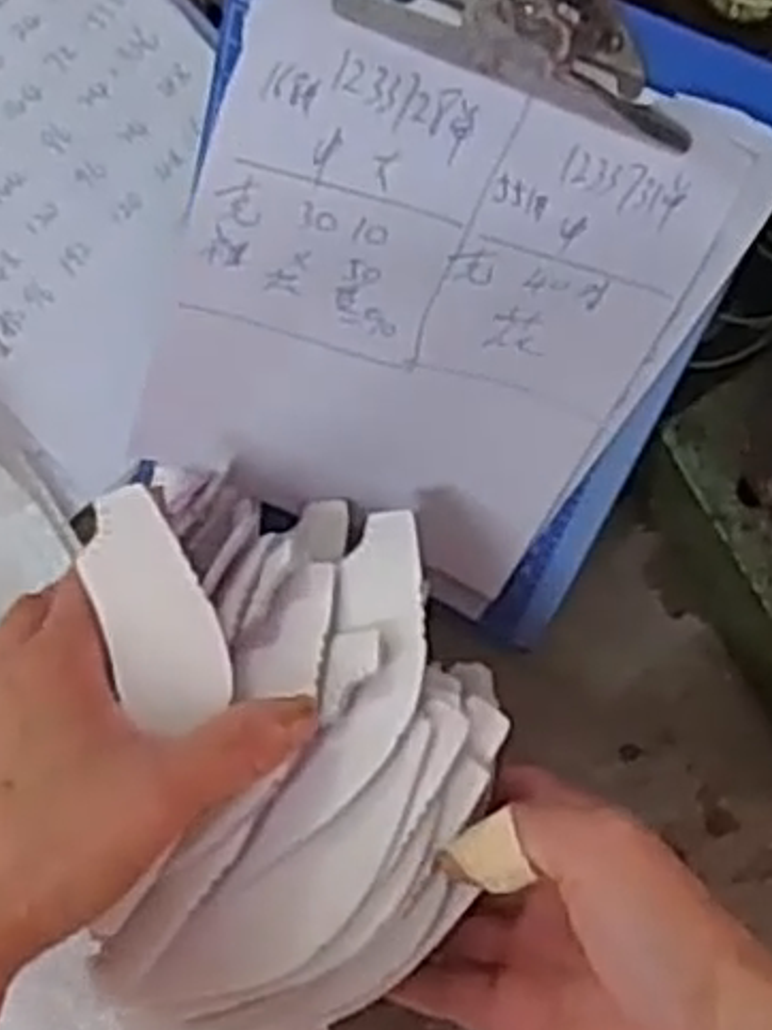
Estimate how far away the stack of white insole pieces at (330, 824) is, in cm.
39.9
